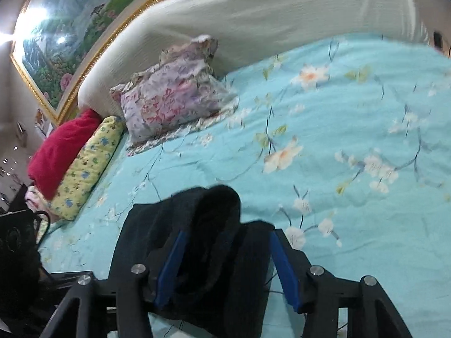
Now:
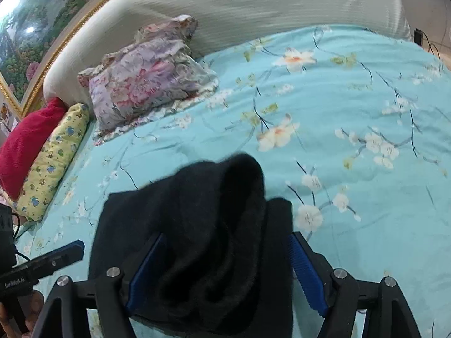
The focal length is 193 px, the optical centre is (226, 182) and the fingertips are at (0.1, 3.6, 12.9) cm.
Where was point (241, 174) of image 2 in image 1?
[221, 201]
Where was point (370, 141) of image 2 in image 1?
[369, 163]
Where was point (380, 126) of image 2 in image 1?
[384, 146]
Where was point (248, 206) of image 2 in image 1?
[225, 227]
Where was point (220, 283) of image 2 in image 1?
[188, 282]
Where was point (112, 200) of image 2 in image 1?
[134, 210]
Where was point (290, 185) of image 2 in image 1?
[282, 207]
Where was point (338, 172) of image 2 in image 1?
[330, 196]
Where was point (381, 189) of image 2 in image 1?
[370, 215]
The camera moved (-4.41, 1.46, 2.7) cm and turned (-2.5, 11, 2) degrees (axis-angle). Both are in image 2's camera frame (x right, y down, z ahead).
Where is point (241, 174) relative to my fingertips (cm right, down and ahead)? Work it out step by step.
In image 1: (221, 201)
Lens distortion: small
With the camera's turn undone = (221, 201) rotated by (2.5, -11, -2) degrees = (184, 194)
Disparity in x = 184 - 241 = -57 px
Pixels from centre = 184 - 226 = -42 px
Depth = (focal length · move right - pixels from centre · move ahead) / disparity = (193 · (-4.41) - (-42) · 2.7) / (-57) = (-851.13 - (-113.4)) / (-57) = -737.73 / (-57) = 12.9 cm
Right of the camera = (x - centre x) · depth / focal length = (241 - 226) · 12.9 / 193 = 1.0 cm
Down from the camera = (y - centre y) · depth / focal length = (174 - 182) · 12.9 / 193 = -0.5 cm
Offset = (right, down, depth) - fingertips = (1.0, -0.5, 12.9) - (0.1, 3.6, 12.9) = (0.9, -4.1, 0.0) cm
Between the fingers? no
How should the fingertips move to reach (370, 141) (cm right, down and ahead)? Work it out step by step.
In image 1: (369, 163)
Lens distortion: too large to triangulate
Estimated depth ≈ 18.3 cm
Right of the camera ≈ 17.6 cm
Down from the camera ≈ -5.1 cm
Offset = (right, down, depth) - fingertips = (17.6, -5.1, 18.3) - (0.1, 3.6, 12.9) = (17.5, -8.7, 5.4) cm
Between the fingers? no
